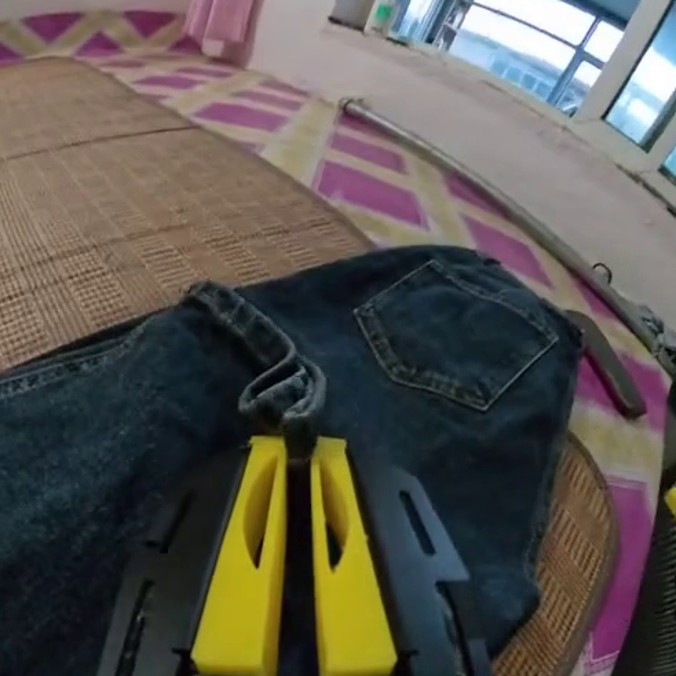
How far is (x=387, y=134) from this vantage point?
1211 mm

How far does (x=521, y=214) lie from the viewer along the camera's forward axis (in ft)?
3.35

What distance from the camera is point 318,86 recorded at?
1435mm

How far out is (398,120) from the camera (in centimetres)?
126.9

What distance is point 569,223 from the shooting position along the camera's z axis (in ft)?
3.35

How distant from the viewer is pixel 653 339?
818mm

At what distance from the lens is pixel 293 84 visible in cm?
149.5

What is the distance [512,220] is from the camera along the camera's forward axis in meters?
1.01

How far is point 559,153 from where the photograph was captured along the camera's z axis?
98.4cm
